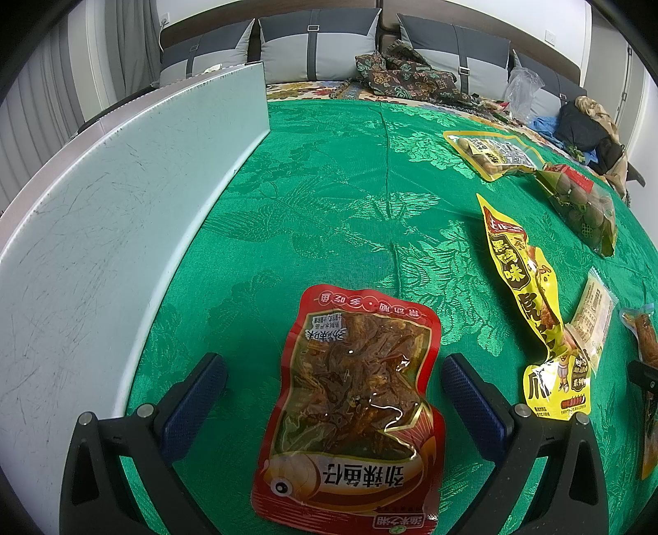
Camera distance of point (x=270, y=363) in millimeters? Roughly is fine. 113
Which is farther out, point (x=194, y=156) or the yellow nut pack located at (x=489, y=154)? yellow nut pack located at (x=489, y=154)
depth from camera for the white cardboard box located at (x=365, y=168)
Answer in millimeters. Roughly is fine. Not in the image.
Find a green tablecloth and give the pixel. (x=350, y=185)
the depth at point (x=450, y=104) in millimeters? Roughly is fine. 655
